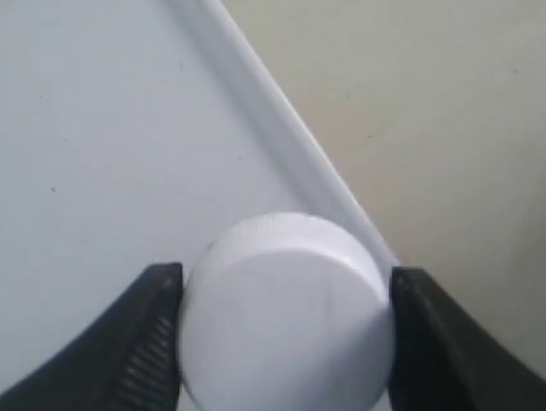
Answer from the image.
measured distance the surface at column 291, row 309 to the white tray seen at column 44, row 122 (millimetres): 202
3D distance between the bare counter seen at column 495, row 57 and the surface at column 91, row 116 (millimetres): 169
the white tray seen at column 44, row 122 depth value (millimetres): 274
